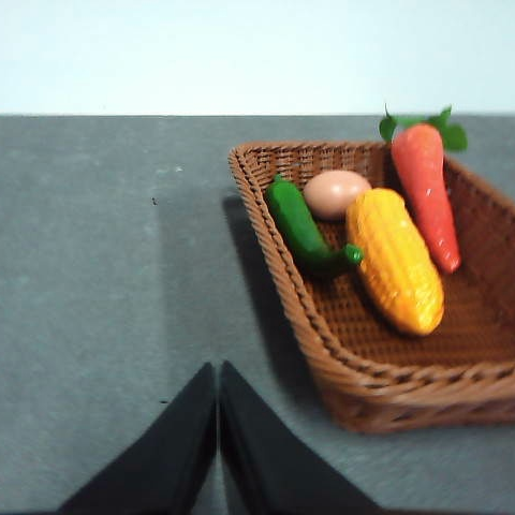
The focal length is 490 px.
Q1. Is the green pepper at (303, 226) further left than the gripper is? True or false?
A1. False

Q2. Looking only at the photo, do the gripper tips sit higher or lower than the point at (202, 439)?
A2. Higher

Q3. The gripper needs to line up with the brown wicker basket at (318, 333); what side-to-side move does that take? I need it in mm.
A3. Right 45 millimeters

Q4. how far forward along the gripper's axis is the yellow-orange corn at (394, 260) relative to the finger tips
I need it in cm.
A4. 18.1 centimeters

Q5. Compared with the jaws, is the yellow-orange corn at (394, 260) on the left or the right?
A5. Right

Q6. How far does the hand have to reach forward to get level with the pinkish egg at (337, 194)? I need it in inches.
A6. 11.4 inches

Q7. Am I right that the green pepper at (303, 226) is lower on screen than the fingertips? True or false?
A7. False

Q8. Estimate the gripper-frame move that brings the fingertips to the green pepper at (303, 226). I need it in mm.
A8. Right 63 millimeters, down 35 millimeters, forward 246 millimeters

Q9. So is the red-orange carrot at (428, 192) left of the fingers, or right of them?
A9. Right

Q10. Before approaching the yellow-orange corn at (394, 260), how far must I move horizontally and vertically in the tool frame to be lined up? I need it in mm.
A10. Right 109 millimeters, down 37 millimeters

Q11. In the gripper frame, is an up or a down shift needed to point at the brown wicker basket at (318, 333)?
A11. Down

